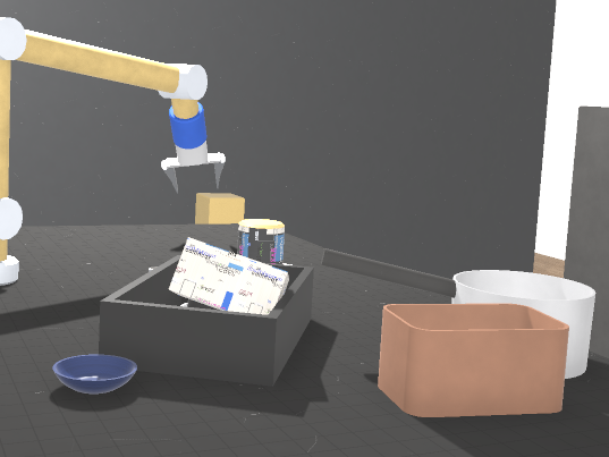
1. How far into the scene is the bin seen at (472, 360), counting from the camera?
34.9in
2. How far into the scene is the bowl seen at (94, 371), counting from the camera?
36.5in
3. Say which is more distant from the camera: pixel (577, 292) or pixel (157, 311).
Pixel (577, 292)
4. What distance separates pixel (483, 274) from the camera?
46.1in
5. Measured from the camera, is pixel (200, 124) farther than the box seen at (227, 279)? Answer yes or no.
Yes
